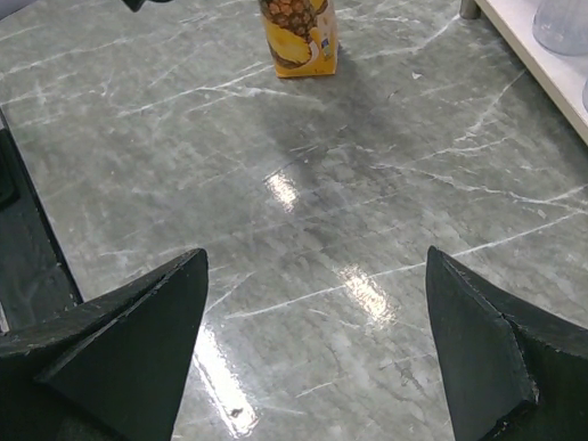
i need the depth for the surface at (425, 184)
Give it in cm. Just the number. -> 42.5
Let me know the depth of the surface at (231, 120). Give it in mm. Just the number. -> 509
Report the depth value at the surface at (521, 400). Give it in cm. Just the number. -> 7.0
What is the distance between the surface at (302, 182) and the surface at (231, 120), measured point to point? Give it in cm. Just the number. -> 12.2
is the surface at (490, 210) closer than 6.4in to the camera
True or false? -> false
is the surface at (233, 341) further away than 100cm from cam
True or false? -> false
